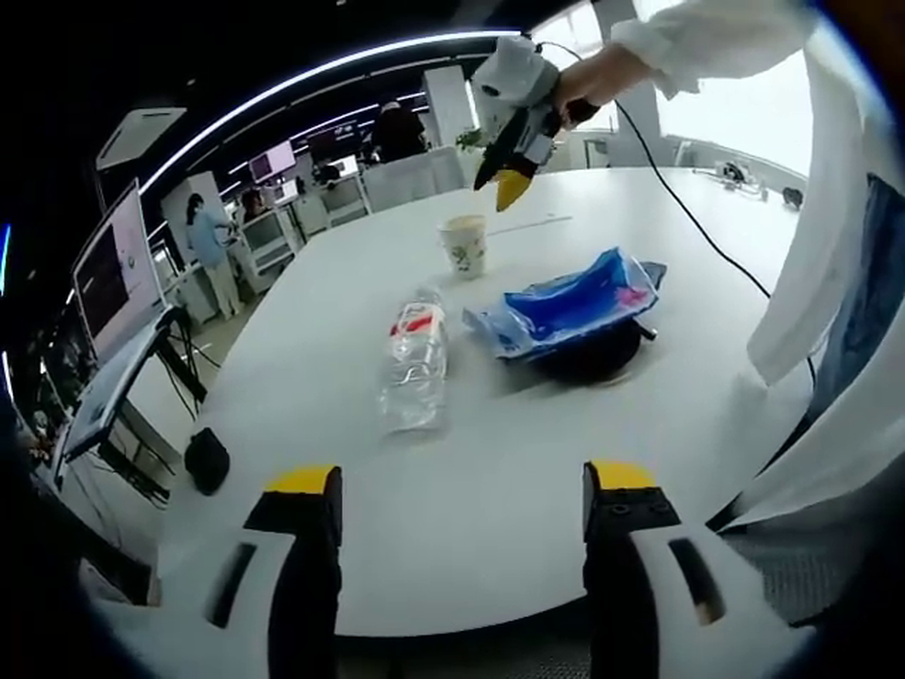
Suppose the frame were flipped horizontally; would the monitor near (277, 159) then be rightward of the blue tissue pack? yes
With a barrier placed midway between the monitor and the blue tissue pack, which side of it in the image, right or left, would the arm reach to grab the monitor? left
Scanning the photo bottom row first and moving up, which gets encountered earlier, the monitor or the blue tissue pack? the blue tissue pack
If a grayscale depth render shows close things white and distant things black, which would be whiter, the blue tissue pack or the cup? the blue tissue pack
